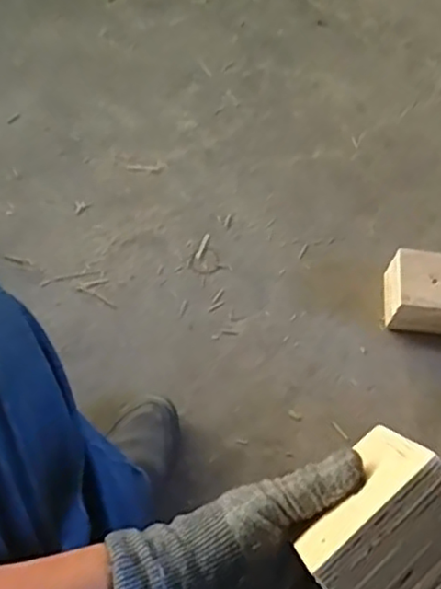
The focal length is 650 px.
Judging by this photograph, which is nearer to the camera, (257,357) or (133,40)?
(257,357)

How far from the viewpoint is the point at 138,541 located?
1.240 feet

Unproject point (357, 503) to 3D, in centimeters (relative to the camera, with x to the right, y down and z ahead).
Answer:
(7.8, 11.8, 37.1)

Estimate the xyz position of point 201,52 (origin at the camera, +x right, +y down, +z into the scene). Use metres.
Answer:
(-0.036, -0.467, 1.251)

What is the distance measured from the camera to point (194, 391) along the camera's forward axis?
89.4cm

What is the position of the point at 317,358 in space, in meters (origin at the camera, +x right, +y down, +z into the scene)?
(0.138, 0.090, 0.922)

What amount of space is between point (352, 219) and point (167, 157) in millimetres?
330

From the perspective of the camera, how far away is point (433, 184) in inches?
42.43

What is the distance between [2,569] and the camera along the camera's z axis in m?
0.36

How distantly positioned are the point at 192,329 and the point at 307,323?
16.7 cm

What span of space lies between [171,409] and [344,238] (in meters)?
0.39

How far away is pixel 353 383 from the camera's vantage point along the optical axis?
0.90 metres

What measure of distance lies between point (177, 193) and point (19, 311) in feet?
2.05

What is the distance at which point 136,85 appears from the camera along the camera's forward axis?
3.904ft

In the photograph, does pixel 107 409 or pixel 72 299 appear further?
pixel 72 299

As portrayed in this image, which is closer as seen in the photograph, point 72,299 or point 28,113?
point 72,299

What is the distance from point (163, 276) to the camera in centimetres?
98.6

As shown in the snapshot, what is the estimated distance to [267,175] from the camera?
42.69 inches

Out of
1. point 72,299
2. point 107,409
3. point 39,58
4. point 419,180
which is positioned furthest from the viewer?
point 39,58

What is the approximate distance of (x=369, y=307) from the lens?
95.7 cm

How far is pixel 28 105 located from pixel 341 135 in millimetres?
553

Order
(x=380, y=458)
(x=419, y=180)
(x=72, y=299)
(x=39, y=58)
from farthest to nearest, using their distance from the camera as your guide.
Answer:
(x=39, y=58) → (x=419, y=180) → (x=72, y=299) → (x=380, y=458)

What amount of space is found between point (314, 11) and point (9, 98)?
0.64 meters
